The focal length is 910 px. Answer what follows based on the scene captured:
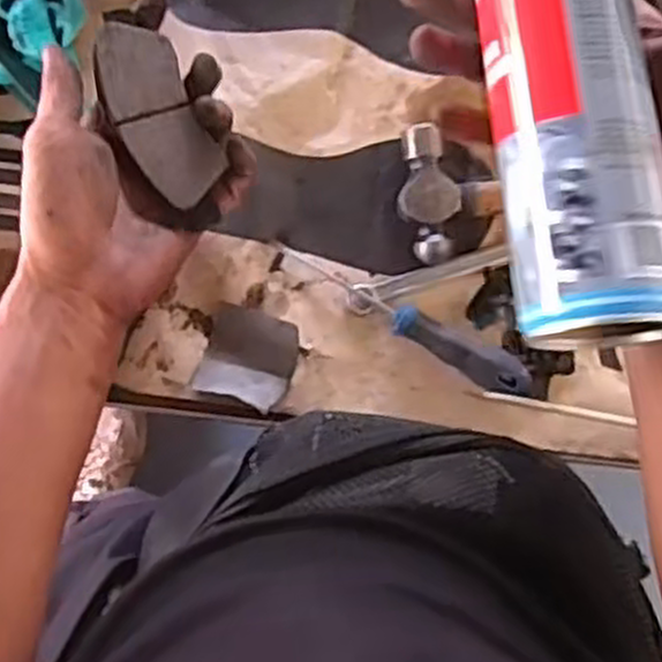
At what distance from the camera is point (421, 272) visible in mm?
633

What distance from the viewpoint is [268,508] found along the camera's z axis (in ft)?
1.626

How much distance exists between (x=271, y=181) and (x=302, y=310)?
0.308 feet

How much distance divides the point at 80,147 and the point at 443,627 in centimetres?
26.5

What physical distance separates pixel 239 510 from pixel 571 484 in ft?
0.555

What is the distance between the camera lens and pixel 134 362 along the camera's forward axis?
2.022 ft

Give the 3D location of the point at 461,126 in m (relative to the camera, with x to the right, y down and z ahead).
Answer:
(0.060, -0.096, 0.429)

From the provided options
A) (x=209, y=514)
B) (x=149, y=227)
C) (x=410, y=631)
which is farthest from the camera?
(x=209, y=514)

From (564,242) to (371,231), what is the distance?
0.920ft

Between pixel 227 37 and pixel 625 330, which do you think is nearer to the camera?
pixel 625 330

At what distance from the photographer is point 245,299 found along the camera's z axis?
2.050ft

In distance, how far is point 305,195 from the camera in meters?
0.642

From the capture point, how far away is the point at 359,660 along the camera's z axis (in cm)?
34.8

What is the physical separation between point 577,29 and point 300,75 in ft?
0.935

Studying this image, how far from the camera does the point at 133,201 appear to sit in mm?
453

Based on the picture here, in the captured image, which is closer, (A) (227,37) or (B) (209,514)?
(B) (209,514)

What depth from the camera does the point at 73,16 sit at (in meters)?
0.542

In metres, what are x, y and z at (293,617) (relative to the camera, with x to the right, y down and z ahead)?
(-0.016, 0.111, 0.372)

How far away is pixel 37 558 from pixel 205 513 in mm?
117

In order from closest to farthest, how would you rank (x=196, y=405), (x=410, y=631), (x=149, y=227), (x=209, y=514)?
(x=410, y=631)
(x=149, y=227)
(x=209, y=514)
(x=196, y=405)

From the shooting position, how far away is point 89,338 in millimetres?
420

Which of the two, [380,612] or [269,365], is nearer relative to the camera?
[380,612]

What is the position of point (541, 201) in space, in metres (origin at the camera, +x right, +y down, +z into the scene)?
(0.087, -0.055, 0.391)
